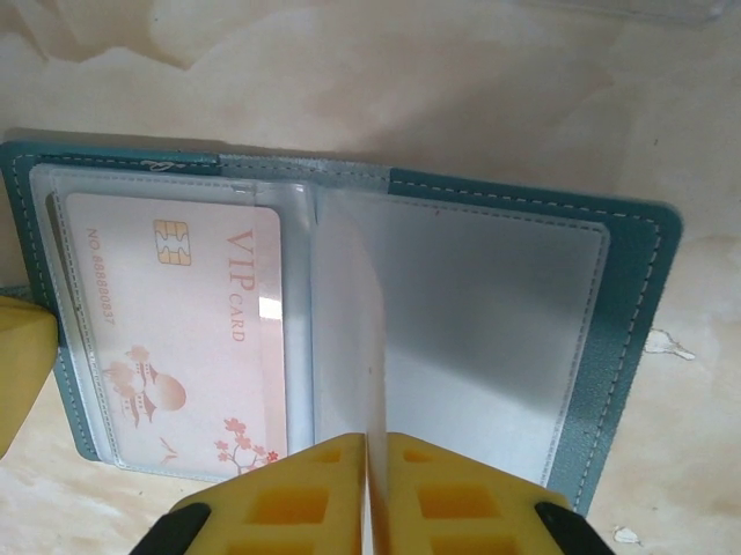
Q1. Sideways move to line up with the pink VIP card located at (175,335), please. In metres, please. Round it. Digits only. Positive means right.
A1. -0.05

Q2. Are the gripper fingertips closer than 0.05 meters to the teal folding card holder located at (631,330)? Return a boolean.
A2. False

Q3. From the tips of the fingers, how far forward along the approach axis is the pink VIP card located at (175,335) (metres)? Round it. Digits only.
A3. 0.04

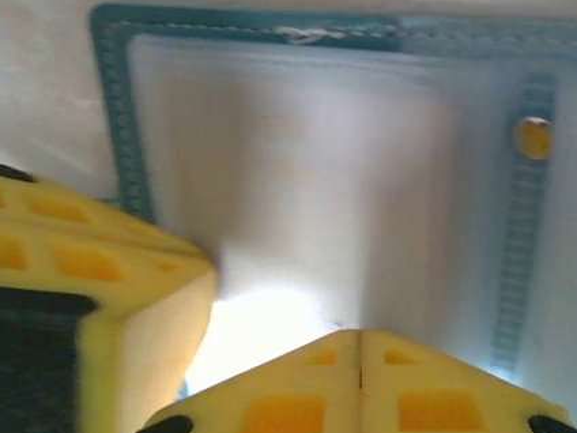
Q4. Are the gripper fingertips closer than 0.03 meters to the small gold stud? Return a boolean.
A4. False

